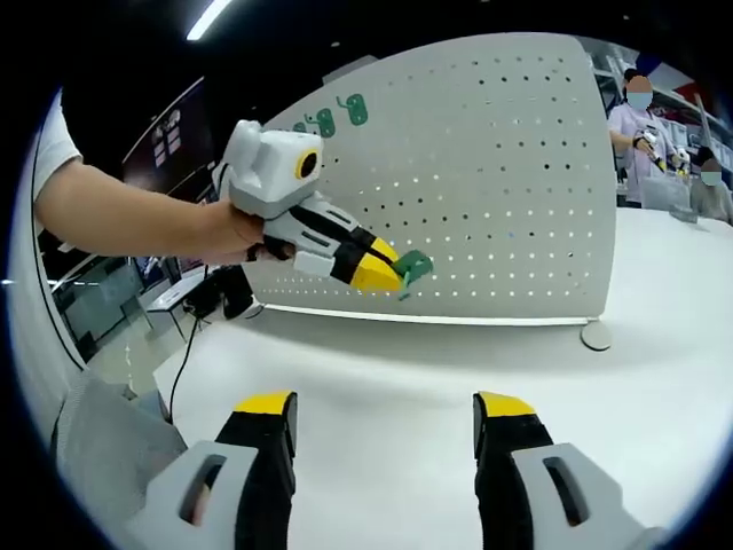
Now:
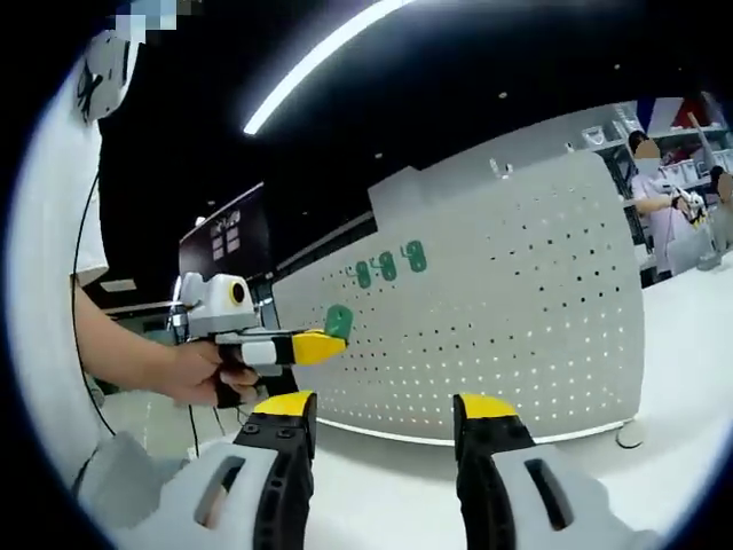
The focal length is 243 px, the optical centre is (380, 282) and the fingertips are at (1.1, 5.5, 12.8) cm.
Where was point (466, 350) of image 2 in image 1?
[434, 225]
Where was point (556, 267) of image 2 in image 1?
[520, 149]
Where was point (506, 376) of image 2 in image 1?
[476, 259]
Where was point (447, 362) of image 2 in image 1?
[413, 239]
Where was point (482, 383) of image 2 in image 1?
[452, 263]
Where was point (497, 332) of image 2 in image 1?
[463, 209]
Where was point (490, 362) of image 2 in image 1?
[458, 241]
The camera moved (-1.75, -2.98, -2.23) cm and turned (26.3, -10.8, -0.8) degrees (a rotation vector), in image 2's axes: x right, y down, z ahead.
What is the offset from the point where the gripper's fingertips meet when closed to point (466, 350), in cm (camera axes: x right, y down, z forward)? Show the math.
Match in image 1: (434, 225)
Lens distortion: too large to triangulate
Depth by eye ≈ 30.8 cm
Right of the camera ≈ 11.8 cm
Down from the camera ≈ 9.3 cm
Offset = (right, down, depth) - fingertips = (11.8, 9.3, 30.8) - (1.1, 5.5, 12.8) = (10.7, 3.8, 18.0) cm
Between the fingers? no
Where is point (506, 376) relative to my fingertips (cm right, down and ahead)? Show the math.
Match in image 1: (476, 259)
Lens distortion: too large to triangulate
Depth by eye ≈ 27.5 cm
Right of the camera ≈ 16.9 cm
Down from the camera ≈ 12.6 cm
Offset = (right, down, depth) - fingertips = (16.9, 12.6, 27.5) - (1.1, 5.5, 12.8) = (15.8, 7.1, 14.7) cm
Between the fingers? no
